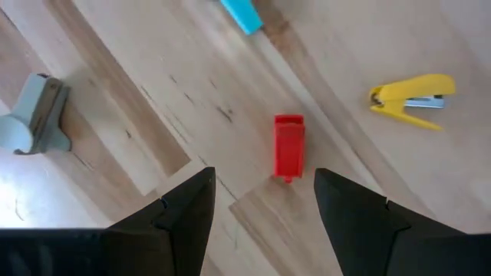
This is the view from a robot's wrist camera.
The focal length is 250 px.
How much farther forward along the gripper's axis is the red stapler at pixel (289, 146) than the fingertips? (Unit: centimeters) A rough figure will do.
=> 4 centimeters.
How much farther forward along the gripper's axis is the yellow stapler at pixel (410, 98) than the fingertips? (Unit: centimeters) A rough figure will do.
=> 4 centimeters.
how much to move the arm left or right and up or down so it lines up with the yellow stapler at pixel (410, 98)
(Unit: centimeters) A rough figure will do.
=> 8 centimeters right / 3 centimeters up.
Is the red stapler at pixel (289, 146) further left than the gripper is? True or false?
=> False.
